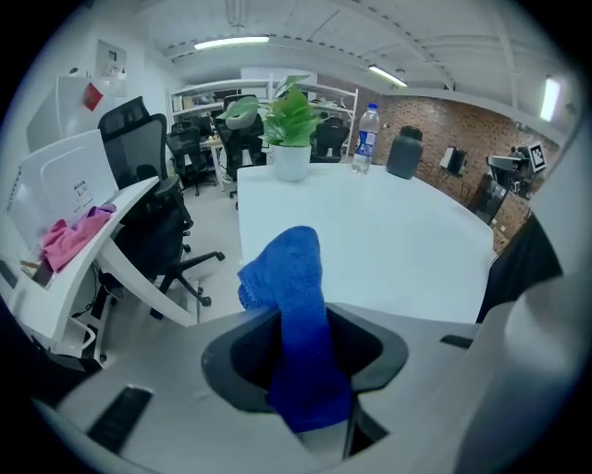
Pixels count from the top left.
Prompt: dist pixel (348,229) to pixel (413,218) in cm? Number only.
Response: 18.3

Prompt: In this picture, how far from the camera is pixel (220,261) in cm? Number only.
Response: 104.4

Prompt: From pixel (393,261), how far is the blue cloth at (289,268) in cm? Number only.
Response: 14.5

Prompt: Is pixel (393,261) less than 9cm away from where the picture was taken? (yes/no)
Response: No

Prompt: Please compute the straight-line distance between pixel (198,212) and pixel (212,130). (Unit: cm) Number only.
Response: 178.7

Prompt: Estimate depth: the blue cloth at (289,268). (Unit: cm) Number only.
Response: 10.1

